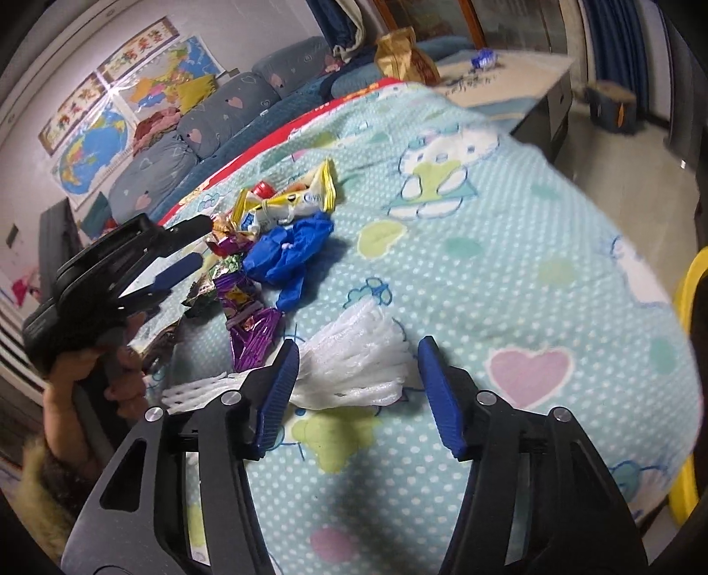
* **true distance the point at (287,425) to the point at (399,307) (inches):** 3.4
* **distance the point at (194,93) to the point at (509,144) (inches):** 114.8
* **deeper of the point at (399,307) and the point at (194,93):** point at (194,93)
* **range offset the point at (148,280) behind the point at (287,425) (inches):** 9.9
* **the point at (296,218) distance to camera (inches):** 9.5
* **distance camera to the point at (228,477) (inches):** 1.8
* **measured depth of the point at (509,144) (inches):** 7.2
